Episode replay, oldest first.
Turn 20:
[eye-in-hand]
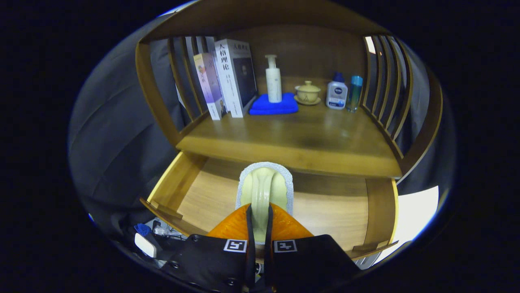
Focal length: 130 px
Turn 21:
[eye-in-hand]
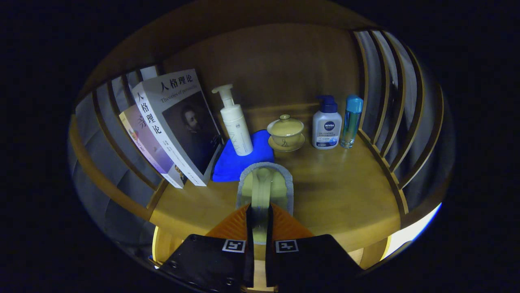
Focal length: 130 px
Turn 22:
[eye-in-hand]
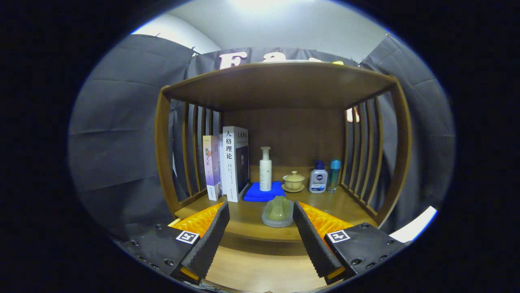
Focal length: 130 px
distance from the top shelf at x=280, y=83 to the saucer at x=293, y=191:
15.4 in
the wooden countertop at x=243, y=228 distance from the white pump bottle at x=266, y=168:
9.5 in
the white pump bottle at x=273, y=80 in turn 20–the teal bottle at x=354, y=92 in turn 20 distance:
9.7 in
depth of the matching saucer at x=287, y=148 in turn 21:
11.5 in
